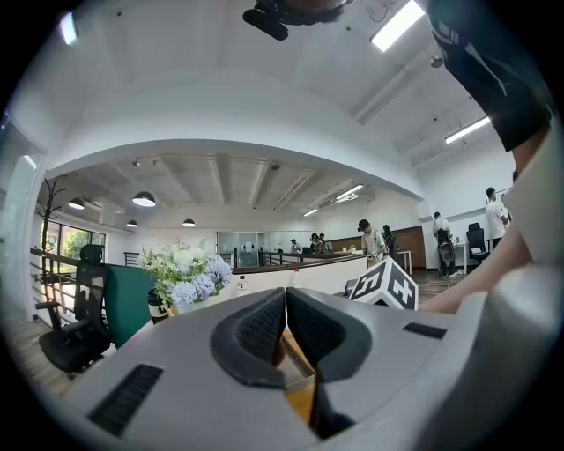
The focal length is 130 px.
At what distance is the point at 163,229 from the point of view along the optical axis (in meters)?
4.379

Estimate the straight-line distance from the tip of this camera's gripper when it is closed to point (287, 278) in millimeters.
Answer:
928

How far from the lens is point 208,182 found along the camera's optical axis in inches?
162.70

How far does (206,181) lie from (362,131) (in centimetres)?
453.5

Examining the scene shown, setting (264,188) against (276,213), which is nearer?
(264,188)

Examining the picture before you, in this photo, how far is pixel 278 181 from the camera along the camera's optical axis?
177.05 inches

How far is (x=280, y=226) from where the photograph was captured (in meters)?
5.829

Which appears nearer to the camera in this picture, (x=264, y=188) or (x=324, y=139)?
(x=324, y=139)

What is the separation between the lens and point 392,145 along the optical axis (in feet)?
7.747

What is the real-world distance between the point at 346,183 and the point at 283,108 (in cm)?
365.3

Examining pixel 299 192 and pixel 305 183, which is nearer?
pixel 305 183

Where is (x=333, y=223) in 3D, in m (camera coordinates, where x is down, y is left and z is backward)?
(-0.036, -2.299, -5.672)

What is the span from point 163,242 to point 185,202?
6.281 feet

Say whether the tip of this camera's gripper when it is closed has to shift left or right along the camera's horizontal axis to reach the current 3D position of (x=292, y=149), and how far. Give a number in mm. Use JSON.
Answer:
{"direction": "right", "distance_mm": 101}

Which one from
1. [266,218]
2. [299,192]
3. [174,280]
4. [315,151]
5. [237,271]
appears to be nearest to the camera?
[174,280]

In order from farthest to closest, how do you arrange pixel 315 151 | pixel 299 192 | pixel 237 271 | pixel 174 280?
pixel 299 192 > pixel 315 151 > pixel 237 271 > pixel 174 280

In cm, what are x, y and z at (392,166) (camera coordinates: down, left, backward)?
(-115.2, -222.6, -209.0)

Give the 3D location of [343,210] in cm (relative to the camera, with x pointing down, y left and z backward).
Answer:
(-57.1, -266.2, -543.7)

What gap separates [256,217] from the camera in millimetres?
5589

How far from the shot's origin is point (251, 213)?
553.5 centimetres

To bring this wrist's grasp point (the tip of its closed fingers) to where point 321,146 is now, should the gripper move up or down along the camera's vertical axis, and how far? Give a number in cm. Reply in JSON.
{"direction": "up", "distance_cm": 99.6}

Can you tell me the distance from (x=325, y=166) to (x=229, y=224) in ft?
14.962

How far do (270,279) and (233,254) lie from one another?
4.571 meters

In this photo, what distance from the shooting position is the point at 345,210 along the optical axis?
17.666 feet

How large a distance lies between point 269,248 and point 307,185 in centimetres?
286.1

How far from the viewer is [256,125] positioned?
121.2 cm

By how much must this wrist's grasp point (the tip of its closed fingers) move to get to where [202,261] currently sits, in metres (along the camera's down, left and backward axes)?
(0.022, 0.169, -0.131)
